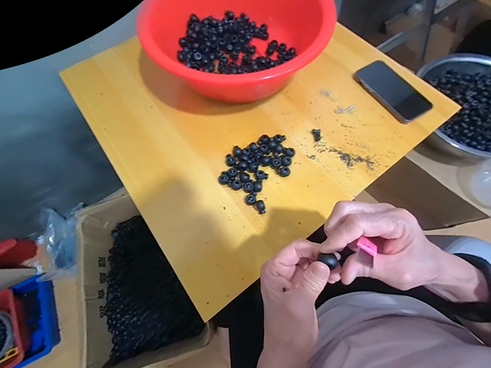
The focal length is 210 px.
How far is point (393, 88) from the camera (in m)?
0.421
